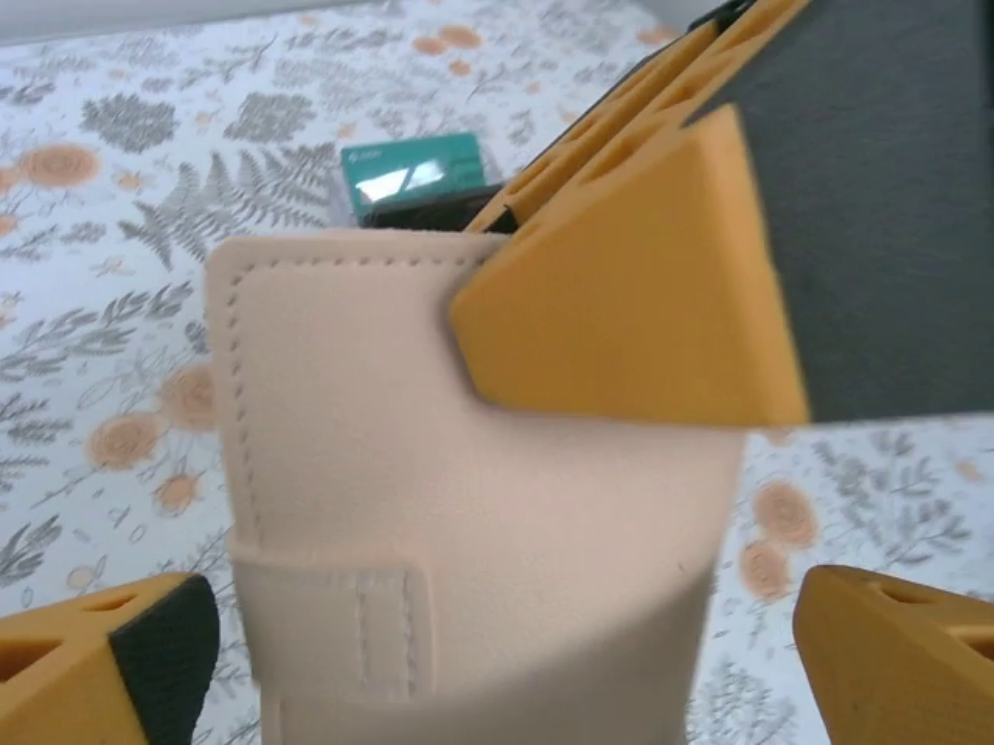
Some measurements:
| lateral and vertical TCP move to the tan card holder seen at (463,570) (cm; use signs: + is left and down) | [0.5, -1.3] |
